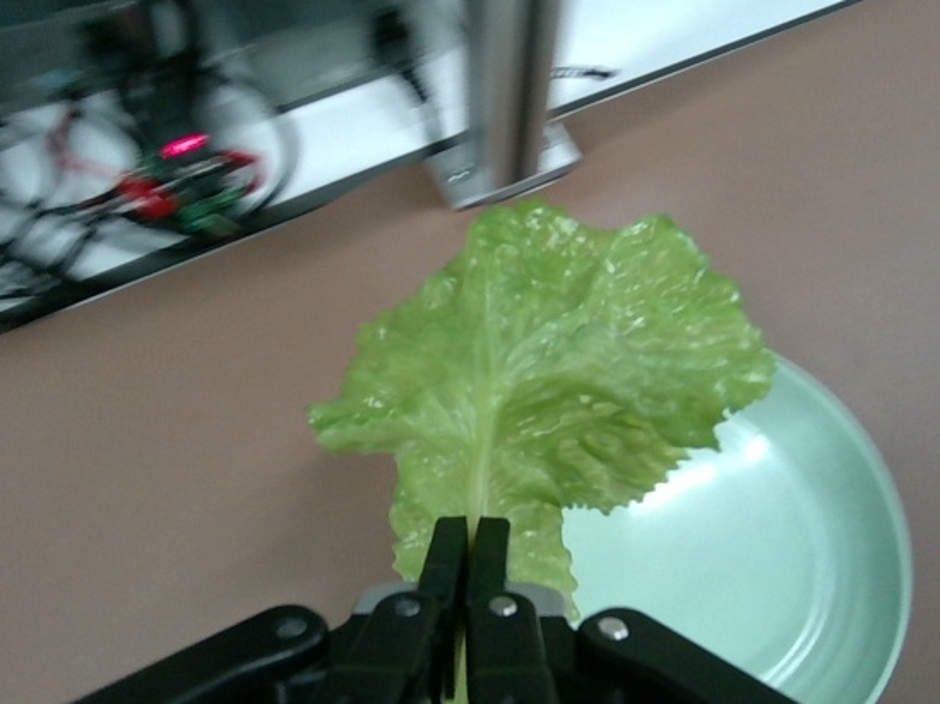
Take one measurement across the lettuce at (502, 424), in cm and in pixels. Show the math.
True size ~ 12.7 cm
Edge pixels: (398, 536), (683, 233)
Size in pixels = sqrt((683 - 398)**2 + (536 - 233)**2) = 416 px
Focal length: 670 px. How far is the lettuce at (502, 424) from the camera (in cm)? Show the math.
Distance = focal length * true size / size in pixels = 670 * 12.7 / 416 = 20.5 cm
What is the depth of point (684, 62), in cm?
44.7
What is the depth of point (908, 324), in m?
0.379
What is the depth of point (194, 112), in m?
0.377
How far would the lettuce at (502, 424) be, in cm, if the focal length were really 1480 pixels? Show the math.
Distance = focal length * true size / size in pixels = 1480 * 12.7 / 416 = 45.2 cm
